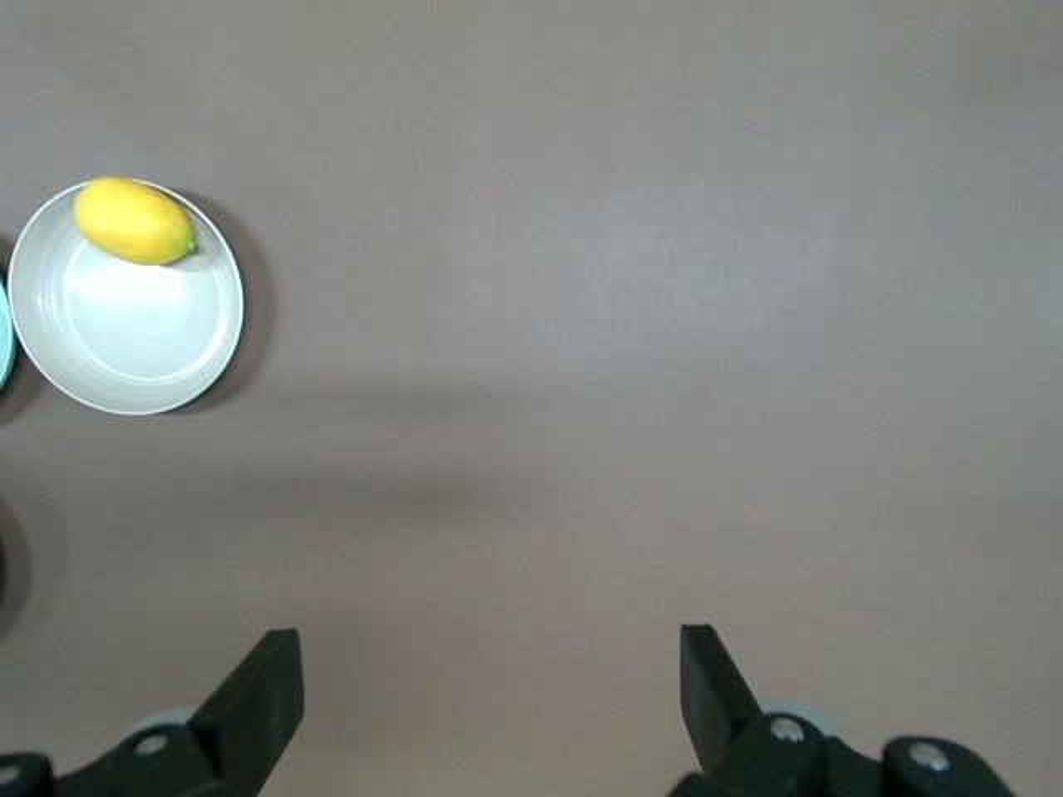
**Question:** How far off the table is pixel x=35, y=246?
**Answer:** 2.1cm

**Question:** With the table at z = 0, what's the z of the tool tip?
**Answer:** 41.1cm

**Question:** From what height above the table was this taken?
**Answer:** 56.5cm

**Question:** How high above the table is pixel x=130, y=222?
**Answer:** 6.2cm

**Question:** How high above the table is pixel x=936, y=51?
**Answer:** 0.0cm

